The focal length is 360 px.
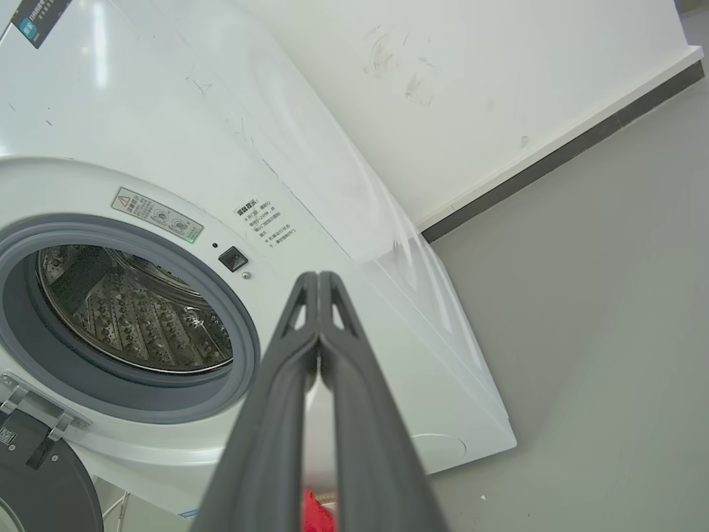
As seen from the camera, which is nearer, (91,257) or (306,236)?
(306,236)

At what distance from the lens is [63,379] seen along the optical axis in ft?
1.520

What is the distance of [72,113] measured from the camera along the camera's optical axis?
0.252 m

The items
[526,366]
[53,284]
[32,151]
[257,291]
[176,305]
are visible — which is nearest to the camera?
[32,151]

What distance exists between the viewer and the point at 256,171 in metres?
0.286

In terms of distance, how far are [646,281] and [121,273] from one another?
99.0cm

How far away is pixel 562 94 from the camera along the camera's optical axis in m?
0.845

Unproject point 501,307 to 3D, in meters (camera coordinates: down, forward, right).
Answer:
(0.082, 0.754, 0.286)

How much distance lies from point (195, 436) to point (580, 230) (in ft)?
2.621

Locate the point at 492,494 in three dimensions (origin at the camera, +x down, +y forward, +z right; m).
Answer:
(0.320, 0.527, 0.191)

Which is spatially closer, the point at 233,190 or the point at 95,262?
the point at 233,190

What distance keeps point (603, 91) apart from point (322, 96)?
2.044 feet

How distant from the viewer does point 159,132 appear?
0.263 meters

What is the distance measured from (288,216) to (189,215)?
0.098 m

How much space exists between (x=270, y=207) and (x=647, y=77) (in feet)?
3.110

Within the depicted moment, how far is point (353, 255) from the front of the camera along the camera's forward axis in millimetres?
346

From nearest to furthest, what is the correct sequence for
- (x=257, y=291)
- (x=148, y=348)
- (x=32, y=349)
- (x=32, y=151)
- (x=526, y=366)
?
(x=32, y=151), (x=257, y=291), (x=32, y=349), (x=526, y=366), (x=148, y=348)

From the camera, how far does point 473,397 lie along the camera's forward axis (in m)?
0.464

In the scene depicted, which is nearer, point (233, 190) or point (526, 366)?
point (233, 190)

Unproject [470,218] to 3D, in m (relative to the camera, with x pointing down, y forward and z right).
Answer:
(-0.129, 1.017, 0.306)

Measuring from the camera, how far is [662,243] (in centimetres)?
63.6

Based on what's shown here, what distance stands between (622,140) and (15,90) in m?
1.059

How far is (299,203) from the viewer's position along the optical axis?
305 mm
